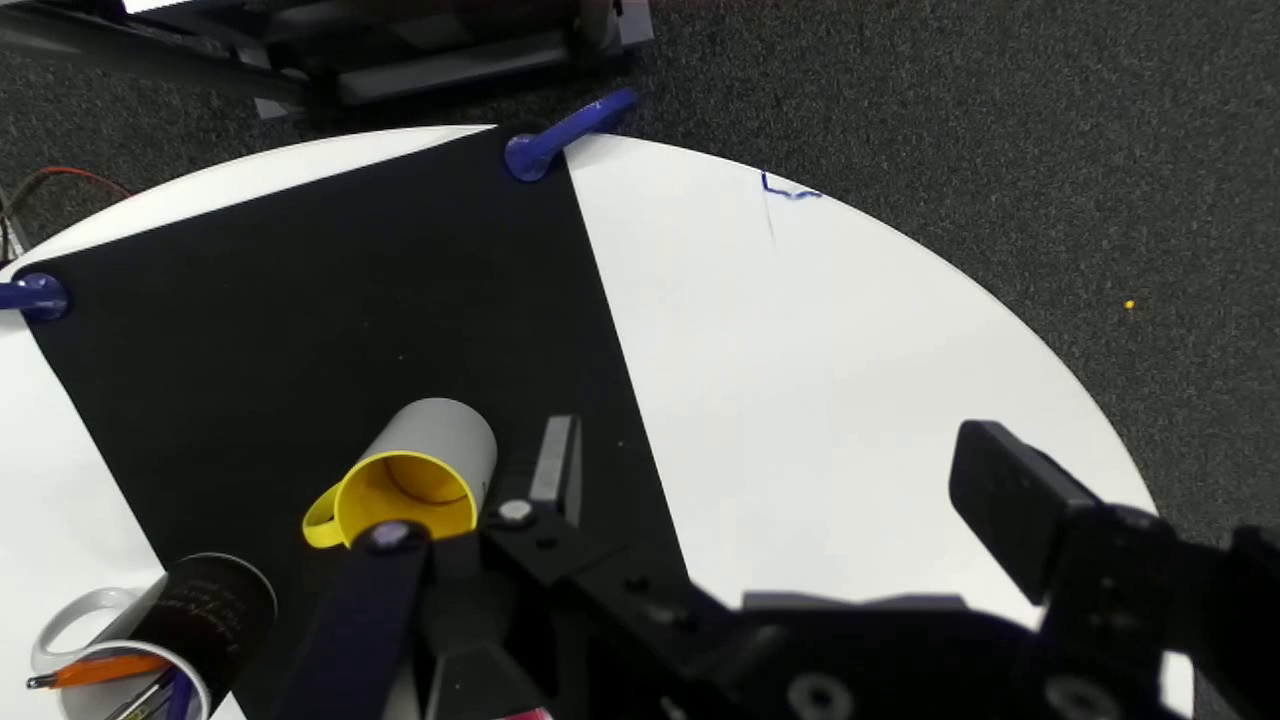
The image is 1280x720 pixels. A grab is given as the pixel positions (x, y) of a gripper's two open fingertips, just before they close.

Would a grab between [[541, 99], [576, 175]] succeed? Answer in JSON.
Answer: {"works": true}

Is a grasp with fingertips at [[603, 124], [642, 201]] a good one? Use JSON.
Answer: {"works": false, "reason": "finger_hits_object"}

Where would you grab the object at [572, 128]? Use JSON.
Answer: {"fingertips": [[549, 107], [574, 166]]}

